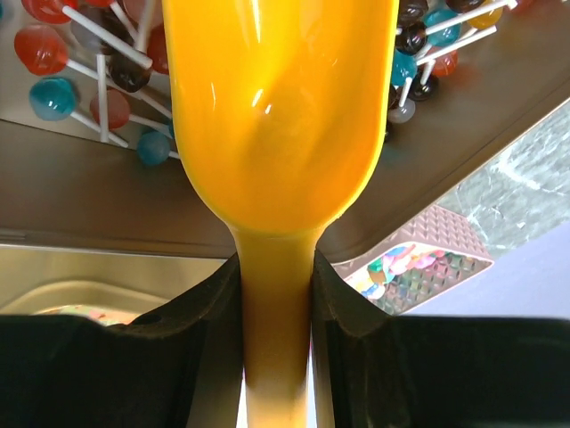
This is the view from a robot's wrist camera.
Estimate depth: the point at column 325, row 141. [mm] ~100 mm
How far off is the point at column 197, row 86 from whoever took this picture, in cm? ~9.3 cm
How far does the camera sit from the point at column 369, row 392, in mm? ~41 mm
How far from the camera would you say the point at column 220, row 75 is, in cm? ~9.5 cm
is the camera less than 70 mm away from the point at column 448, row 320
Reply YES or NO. YES
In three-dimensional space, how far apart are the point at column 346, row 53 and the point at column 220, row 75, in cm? ~3.5 cm
